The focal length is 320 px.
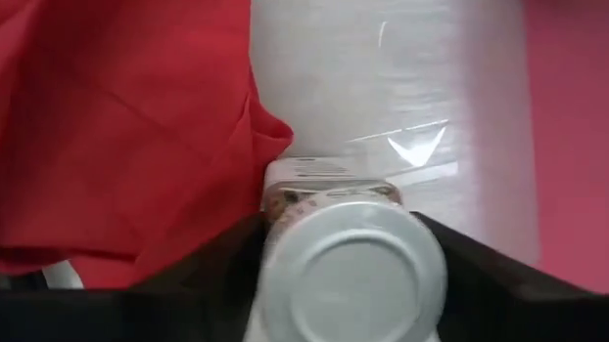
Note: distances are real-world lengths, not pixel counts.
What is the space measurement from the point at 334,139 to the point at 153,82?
3.66 inches

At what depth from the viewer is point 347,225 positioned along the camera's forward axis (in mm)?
70

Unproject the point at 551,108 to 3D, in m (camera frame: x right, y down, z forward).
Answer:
(0.147, -0.037, 0.184)

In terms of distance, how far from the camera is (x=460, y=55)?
17.5 centimetres

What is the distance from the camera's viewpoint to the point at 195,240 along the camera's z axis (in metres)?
0.137

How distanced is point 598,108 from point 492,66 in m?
0.074

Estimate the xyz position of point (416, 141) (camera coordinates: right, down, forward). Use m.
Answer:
(0.064, -0.017, 0.181)

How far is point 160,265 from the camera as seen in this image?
132 millimetres

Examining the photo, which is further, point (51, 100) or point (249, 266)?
point (51, 100)

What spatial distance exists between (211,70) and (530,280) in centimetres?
12.8

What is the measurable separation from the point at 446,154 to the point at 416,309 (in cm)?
13.1

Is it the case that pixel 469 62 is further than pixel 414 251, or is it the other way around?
pixel 469 62

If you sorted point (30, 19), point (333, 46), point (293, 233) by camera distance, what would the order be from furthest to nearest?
point (333, 46), point (30, 19), point (293, 233)

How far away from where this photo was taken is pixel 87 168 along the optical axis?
12.5 cm

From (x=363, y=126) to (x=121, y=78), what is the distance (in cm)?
11.7

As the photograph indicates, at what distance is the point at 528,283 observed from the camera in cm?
5.9

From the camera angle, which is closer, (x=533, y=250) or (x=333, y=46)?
(x=333, y=46)

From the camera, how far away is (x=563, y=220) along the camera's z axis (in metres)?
0.196

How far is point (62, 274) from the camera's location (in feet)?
0.566

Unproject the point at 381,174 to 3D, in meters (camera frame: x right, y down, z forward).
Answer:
(0.044, 0.002, 0.182)

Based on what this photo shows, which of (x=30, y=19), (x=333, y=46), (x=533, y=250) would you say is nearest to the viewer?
(x=30, y=19)

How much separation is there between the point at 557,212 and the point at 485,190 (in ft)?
0.171

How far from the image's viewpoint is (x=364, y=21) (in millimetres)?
167
